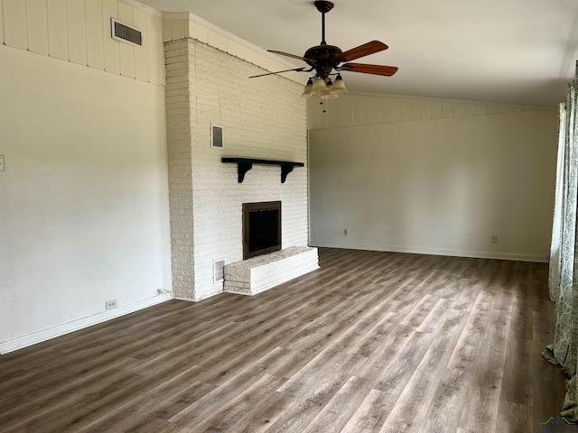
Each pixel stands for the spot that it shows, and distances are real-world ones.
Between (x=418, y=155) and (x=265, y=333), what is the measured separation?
5.10 m

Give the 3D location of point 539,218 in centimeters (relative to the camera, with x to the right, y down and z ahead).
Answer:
(410, 4, 668)

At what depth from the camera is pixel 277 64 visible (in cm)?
606

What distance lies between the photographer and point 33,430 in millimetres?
2219

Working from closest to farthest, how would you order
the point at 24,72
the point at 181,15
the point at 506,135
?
the point at 24,72
the point at 181,15
the point at 506,135

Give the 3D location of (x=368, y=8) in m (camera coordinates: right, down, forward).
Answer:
(0.65, -1.72, 3.38)

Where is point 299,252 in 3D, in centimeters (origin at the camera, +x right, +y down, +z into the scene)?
(16, 53, 611)

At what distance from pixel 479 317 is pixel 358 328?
127 centimetres

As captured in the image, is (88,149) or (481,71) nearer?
(88,149)

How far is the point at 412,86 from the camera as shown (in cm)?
626

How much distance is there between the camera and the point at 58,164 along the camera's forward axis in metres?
3.62

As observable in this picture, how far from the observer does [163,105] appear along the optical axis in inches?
184

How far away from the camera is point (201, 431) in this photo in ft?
7.20

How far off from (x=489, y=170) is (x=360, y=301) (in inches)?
155

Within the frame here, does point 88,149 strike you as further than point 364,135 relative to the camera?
No

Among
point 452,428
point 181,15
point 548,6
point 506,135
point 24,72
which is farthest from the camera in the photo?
point 506,135

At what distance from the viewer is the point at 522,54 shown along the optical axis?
3.81 metres

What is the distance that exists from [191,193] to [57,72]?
1728 mm

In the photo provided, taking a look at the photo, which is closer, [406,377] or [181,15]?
[406,377]

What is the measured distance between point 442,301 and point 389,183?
11.8 ft

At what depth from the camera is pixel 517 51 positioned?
3752 mm

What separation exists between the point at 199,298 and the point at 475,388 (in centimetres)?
309

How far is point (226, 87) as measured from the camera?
5.12 metres
